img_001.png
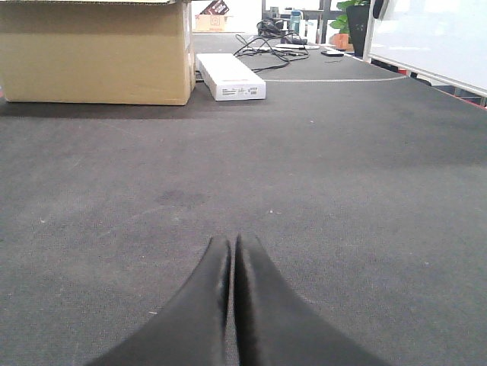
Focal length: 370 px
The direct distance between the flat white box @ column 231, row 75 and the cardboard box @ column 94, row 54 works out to three hundred seventy-seven millimetres.
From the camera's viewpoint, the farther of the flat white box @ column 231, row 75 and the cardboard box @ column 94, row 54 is the flat white box.
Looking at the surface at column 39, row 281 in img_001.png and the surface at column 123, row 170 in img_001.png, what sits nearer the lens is the surface at column 39, row 281 in img_001.png.
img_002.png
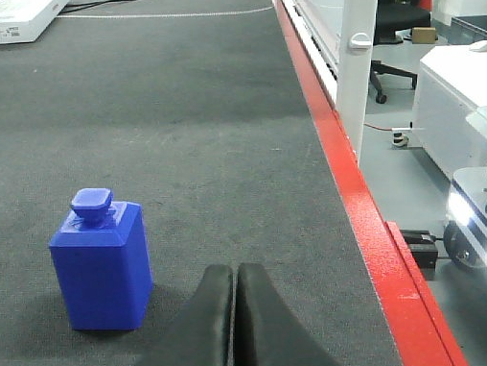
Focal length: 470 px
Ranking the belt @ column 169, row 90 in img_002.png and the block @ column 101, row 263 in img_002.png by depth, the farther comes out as the belt.
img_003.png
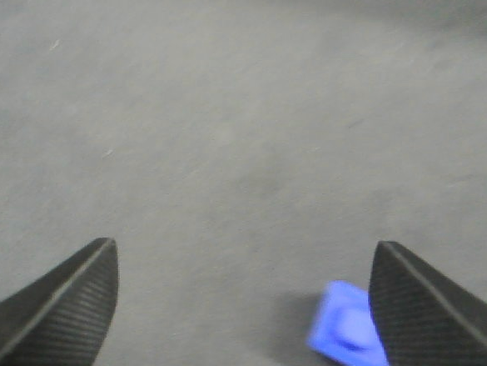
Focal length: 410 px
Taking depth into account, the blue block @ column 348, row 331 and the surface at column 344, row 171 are one hundred seventy-one millimetres apart.
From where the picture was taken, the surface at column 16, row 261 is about four hundred six millimetres away.
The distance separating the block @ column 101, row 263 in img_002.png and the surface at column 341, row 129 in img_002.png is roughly three hundred eighty-two millimetres.
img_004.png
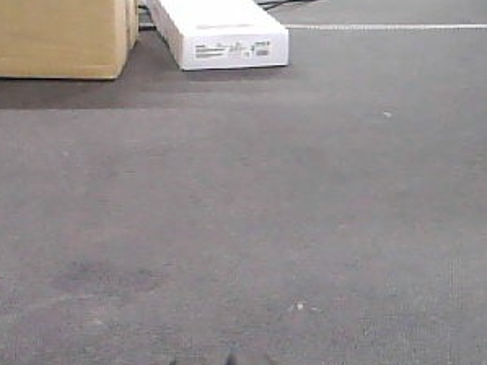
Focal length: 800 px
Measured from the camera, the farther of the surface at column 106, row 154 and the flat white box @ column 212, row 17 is the flat white box @ column 212, row 17.
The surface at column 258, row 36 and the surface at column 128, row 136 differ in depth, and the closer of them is the surface at column 128, row 136.
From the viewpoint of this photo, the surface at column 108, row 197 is six hundred thirty-nine millimetres away.
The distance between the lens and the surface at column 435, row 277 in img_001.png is three hundred seventy-five millimetres.
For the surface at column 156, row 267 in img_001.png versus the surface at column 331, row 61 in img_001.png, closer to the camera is the surface at column 156, row 267 in img_001.png.
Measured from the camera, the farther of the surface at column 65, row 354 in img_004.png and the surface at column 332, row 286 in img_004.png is the surface at column 332, row 286 in img_004.png.
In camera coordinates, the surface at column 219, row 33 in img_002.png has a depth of one thousand forty-two millimetres.
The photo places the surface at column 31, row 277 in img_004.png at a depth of five hundred thirteen millimetres.
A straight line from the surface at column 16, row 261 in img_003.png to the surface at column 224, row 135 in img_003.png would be two hundred thirty-five millimetres long.
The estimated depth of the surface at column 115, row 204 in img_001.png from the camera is five hundred two millimetres.
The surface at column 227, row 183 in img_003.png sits four hundred two millimetres from the camera.
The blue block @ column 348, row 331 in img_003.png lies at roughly two hundred fifty-one millimetres from the camera.
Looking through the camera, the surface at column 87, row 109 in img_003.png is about four hundred sixty-eight millimetres away.
